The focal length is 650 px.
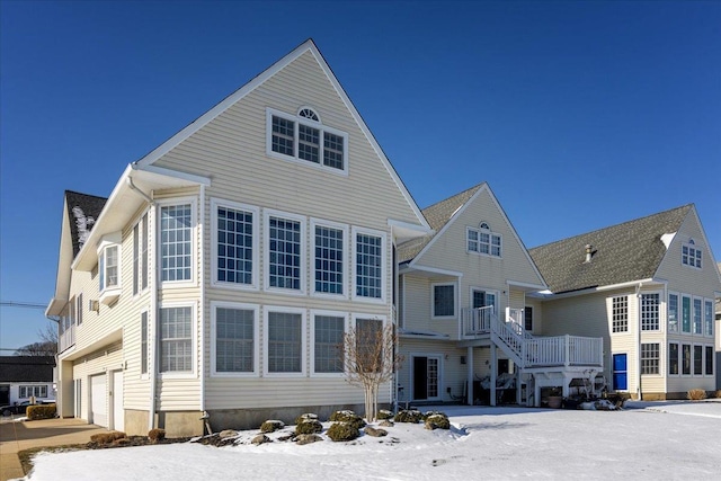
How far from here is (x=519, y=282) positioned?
98.2 feet

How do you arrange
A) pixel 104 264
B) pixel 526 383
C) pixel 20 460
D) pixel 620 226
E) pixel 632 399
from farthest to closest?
pixel 620 226
pixel 632 399
pixel 526 383
pixel 104 264
pixel 20 460

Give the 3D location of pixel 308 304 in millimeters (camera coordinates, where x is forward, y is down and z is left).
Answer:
(18203, 1789, 1460)

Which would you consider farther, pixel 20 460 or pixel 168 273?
pixel 168 273

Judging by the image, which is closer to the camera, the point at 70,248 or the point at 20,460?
the point at 20,460

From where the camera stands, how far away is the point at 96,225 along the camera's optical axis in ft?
65.7

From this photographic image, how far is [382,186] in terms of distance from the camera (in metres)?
20.3

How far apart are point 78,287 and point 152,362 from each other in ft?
52.1

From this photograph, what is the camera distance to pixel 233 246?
17.0m

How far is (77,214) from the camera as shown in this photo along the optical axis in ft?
94.1

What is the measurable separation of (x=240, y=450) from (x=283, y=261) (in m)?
5.50

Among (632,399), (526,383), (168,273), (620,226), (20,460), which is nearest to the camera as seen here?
(20,460)

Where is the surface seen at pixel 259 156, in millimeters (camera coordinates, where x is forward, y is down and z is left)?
(17688, -2287, 2730)

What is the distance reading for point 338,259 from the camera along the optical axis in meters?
19.0

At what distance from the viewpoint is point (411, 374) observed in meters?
26.4

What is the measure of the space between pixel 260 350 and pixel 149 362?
110 inches

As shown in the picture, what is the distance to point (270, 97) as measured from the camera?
59.2ft

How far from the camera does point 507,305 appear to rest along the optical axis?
2933cm

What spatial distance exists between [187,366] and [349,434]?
452 cm

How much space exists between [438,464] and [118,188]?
10349mm

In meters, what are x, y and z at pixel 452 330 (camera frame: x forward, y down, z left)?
(27.53, 3.80, -3.87)

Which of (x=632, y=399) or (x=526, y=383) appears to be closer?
(x=526, y=383)

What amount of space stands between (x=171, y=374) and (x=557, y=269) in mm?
26793
